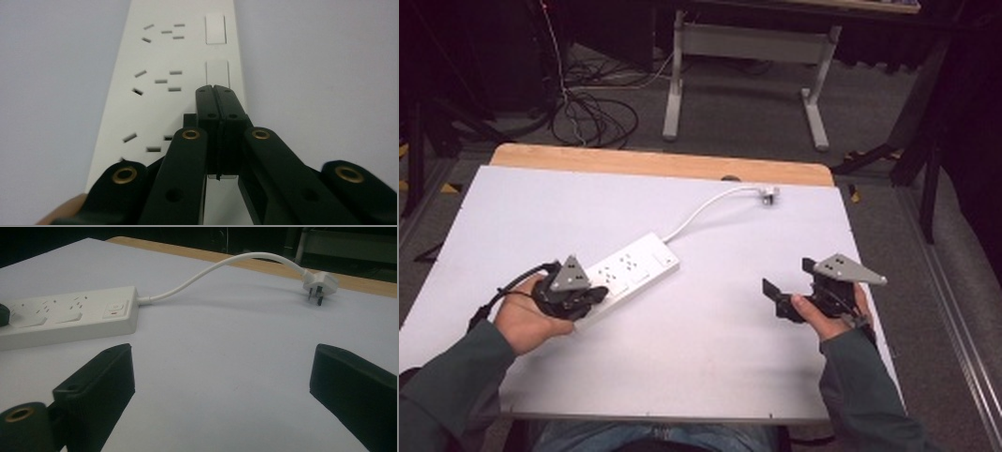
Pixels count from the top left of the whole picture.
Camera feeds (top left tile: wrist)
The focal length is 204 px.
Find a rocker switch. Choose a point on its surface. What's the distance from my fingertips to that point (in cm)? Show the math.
Where the fingertips would meet: at (216, 116), depth ≈ 11.2 cm
Rocker switch: at (217, 73), depth ≈ 12.9 cm
Forward = object depth − fingertip depth = 12.9 − 11.2 = 1.7 cm
Right of the fingertips ≈ 0.2 cm
Down from the fingertips ≈ -2.7 cm
Total distance = √(forward² + right² + down²) = √(1.7² + 0.2² + (-2.7)²) = 3.2 cm
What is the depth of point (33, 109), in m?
0.16
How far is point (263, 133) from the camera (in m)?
0.08
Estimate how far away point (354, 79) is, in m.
0.15
